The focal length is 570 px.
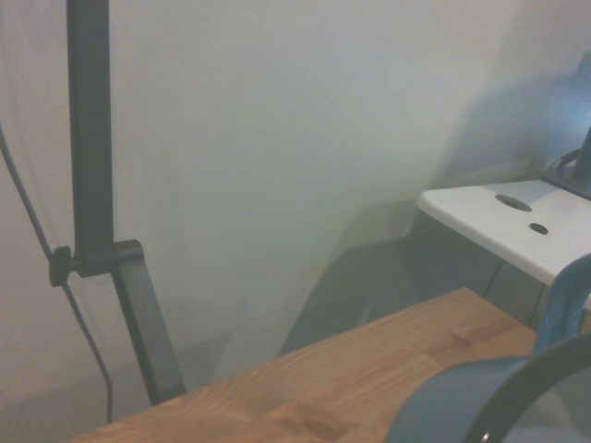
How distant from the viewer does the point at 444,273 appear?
54.50 inches

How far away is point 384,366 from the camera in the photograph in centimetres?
50.5

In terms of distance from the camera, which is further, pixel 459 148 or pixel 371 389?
pixel 459 148

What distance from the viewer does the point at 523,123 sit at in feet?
4.120

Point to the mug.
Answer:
(480, 406)

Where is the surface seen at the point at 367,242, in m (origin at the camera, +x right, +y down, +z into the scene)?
(0.138, 0.034, 1.067)

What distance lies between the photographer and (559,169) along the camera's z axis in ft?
4.580

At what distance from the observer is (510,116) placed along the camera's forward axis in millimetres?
1199

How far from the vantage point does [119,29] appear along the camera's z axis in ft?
1.781

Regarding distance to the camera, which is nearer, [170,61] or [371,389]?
[371,389]

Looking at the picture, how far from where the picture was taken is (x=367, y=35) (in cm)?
78.2

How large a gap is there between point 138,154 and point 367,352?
1.070ft

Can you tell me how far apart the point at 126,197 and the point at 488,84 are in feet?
2.427

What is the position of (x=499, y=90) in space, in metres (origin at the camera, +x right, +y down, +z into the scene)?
(0.399, -0.261, 1.114)

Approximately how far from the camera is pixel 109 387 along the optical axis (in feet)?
2.023

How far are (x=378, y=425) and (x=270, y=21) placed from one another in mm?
458

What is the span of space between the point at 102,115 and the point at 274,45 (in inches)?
12.25

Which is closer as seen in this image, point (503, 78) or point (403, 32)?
point (403, 32)
